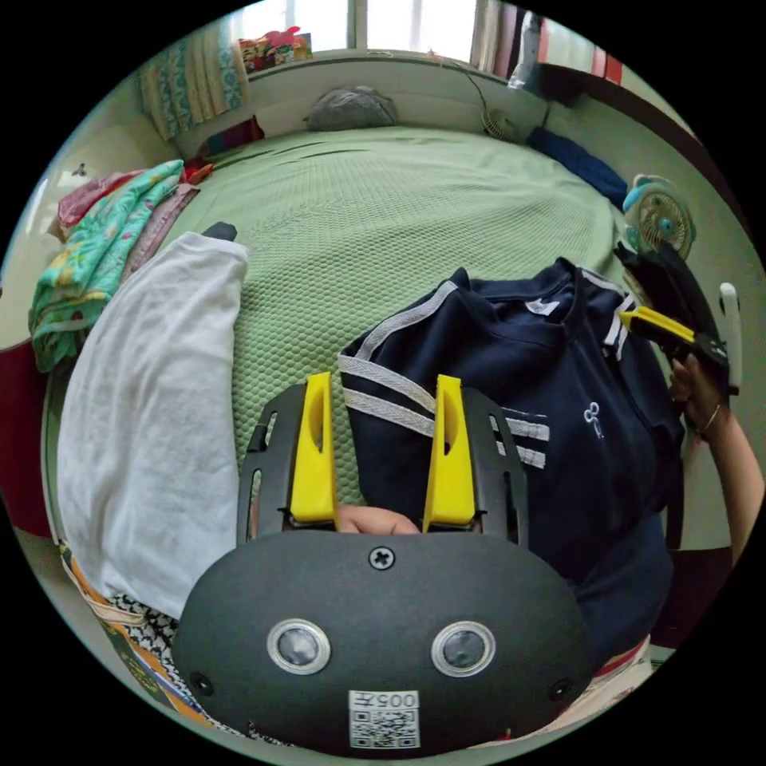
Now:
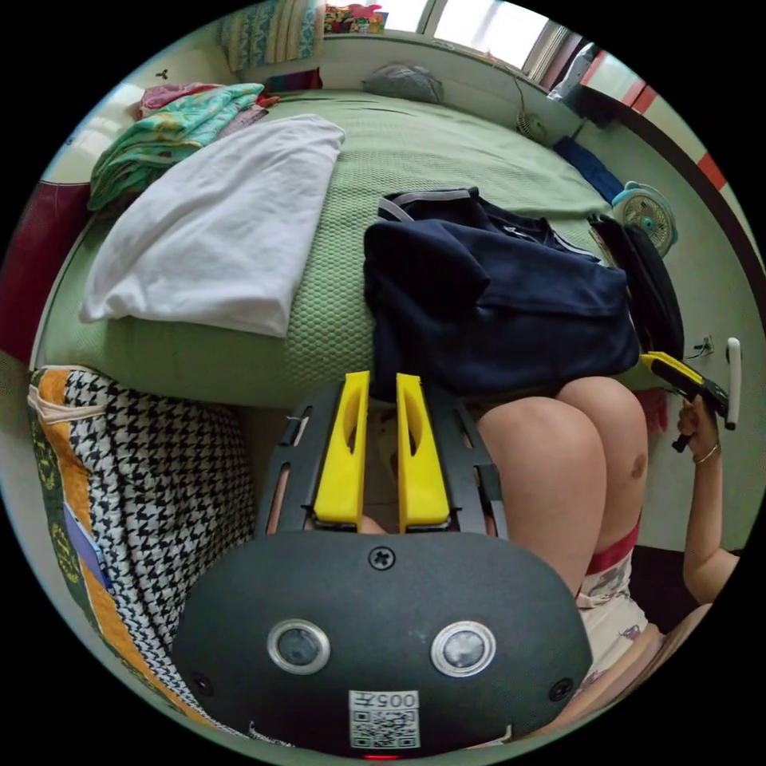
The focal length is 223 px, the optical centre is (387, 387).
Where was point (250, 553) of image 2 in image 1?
on the gripper
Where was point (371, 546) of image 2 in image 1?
on the gripper
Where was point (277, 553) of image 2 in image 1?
on the gripper
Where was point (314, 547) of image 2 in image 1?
on the gripper
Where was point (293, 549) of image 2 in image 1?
on the gripper
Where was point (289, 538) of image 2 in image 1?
on the gripper
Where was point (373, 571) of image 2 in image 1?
on the gripper
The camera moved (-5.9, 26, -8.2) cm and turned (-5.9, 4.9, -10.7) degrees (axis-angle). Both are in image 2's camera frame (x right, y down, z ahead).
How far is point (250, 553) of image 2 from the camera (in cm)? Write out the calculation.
Match in image 1: it moves with the camera, so can't triangulate
Depth by eye ≈ 4.4 cm
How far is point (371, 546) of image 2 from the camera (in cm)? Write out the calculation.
Match in image 1: it moves with the camera, so can't triangulate
Depth by eye ≈ 5.0 cm
